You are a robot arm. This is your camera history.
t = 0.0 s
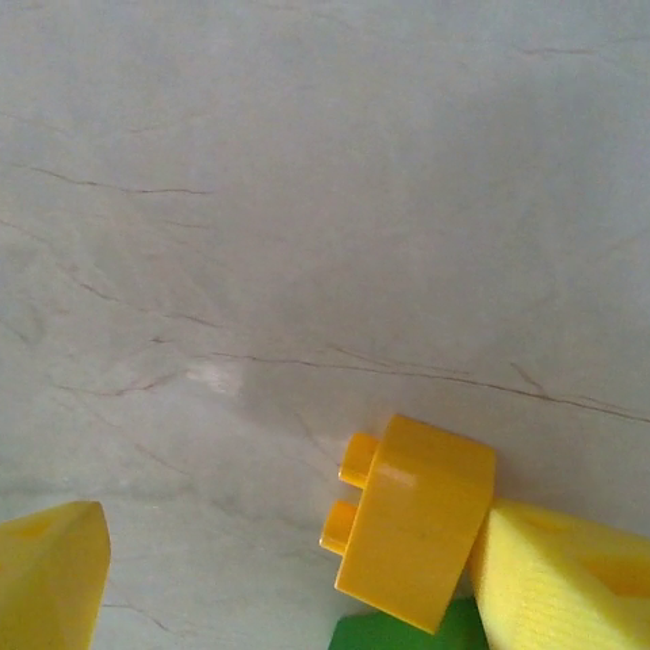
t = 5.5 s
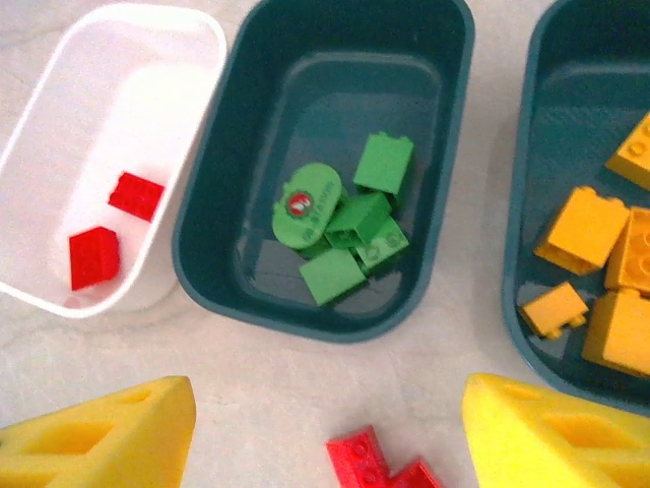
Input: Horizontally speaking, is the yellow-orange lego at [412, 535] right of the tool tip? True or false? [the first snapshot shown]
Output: true
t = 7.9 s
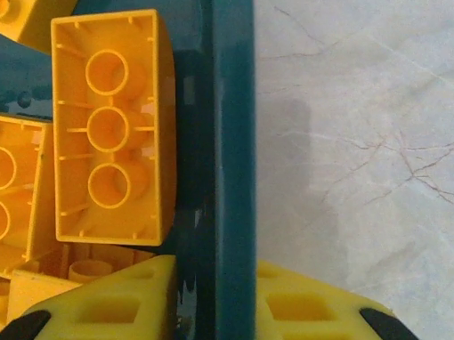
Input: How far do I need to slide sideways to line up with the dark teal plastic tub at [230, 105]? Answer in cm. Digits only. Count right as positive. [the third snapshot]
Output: 0.3
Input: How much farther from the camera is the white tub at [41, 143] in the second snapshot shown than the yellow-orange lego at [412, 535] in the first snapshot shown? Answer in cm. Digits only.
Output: 24.6
